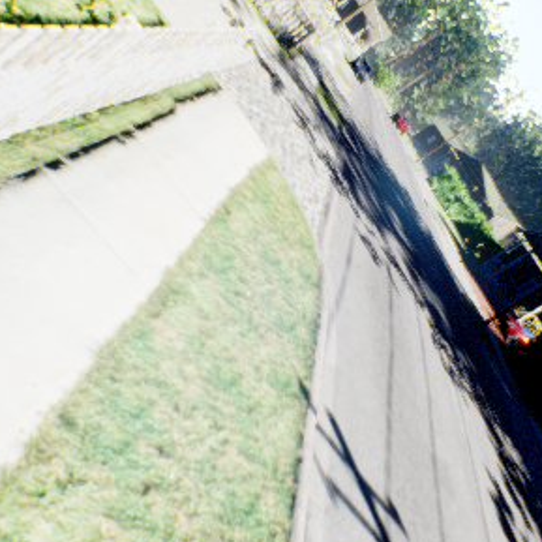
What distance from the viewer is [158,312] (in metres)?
4.72

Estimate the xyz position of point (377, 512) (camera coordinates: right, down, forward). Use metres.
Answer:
(1.14, 2.48, 6.26)

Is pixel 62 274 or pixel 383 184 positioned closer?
pixel 62 274

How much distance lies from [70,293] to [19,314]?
0.47 meters

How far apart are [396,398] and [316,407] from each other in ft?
10.7

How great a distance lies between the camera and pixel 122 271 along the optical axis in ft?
15.2

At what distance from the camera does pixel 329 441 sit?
6251 mm

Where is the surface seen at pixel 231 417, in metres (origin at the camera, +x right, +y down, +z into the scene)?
(-0.26, 1.10, 4.75)

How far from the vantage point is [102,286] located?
171 inches

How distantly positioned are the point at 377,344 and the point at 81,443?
691cm

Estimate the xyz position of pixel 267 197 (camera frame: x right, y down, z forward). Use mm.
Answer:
(-4, -1083, 8715)

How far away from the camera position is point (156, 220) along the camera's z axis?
5519mm

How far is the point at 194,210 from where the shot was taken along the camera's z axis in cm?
631

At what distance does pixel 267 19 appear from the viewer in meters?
19.8

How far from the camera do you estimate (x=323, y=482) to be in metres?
5.66

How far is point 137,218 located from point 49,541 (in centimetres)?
285

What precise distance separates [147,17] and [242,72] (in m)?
3.79

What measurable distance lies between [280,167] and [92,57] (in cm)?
660

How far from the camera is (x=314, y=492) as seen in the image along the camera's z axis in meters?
5.42

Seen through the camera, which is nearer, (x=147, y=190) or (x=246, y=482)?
(x=246, y=482)

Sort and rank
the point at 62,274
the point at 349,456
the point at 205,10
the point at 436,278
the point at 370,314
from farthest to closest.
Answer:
1. the point at 436,278
2. the point at 205,10
3. the point at 370,314
4. the point at 349,456
5. the point at 62,274

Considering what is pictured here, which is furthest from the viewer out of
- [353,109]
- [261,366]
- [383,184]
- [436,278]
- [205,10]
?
[353,109]

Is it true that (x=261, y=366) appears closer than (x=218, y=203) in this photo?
Yes
